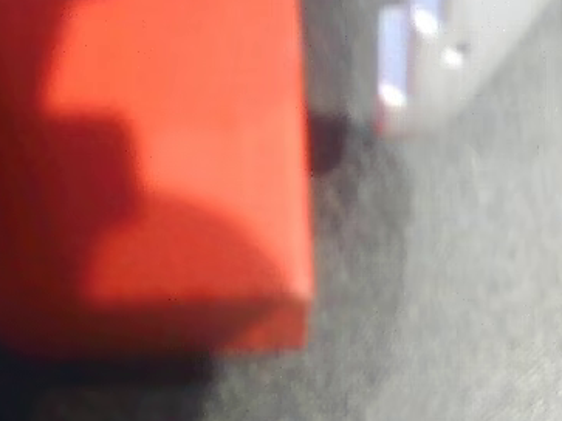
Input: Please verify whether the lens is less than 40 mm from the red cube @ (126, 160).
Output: no
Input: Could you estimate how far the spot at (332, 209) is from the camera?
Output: roughly 120 mm
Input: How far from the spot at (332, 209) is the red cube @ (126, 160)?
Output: roughly 36 mm
